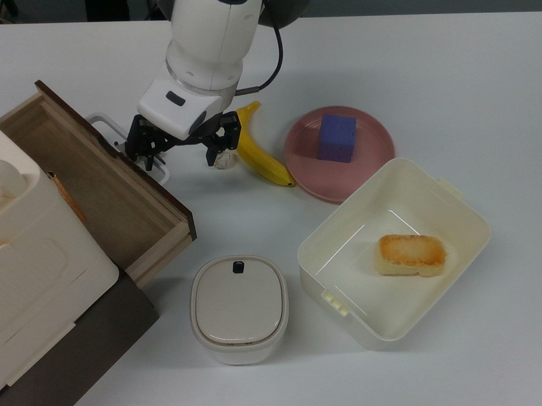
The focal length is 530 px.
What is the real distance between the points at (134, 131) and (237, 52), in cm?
21.8
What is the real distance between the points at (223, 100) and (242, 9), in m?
0.133
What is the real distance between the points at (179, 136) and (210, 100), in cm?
5.4
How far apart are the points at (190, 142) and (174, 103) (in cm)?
14.7
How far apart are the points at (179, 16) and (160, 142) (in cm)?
22.6
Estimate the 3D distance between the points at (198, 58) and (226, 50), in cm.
3.2
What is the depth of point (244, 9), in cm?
50.9
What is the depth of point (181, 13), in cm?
52.5
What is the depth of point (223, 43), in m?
0.533
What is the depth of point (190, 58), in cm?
55.8
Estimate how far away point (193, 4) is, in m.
0.507
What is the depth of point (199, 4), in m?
0.503
